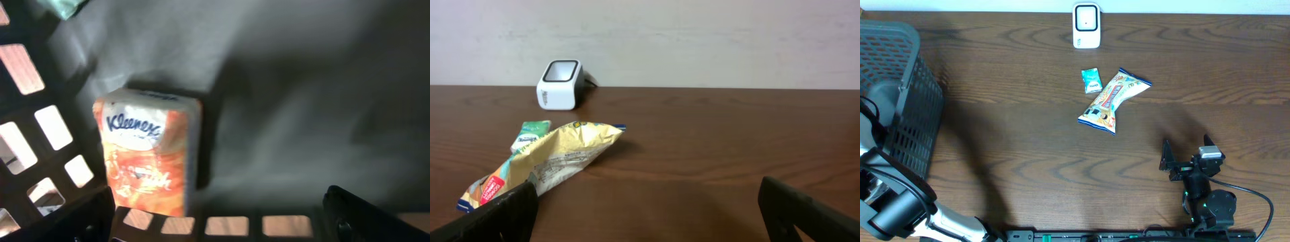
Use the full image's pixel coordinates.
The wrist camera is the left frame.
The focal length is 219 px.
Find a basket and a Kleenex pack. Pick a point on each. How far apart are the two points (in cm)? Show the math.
Basket: at (303, 101), depth ~ 11.9 cm
Kleenex pack: at (149, 151), depth ~ 11.7 cm
Offset across the image ~ 8.7 cm
Depth offset = 11.9 - 11.7 = 0.2 cm
Straight-line distance = sqrt(offset across the image**2 + depth offset**2) = sqrt(8.7**2 + 0.2**2) = 8.7 cm
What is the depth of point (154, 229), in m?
0.137
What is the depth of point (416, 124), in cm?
11.3
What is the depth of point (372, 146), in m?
0.120
